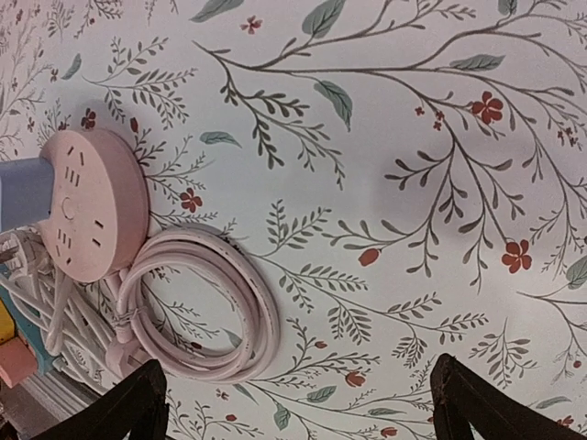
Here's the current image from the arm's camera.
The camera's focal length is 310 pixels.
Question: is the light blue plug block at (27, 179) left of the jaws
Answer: yep

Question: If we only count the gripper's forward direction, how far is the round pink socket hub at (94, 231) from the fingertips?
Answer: 8.0 cm

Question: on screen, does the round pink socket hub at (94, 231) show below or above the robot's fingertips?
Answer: above

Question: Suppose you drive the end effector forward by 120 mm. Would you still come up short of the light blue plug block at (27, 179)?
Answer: nope

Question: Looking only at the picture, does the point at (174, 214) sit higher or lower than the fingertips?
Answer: higher

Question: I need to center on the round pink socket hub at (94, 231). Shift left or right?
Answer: left

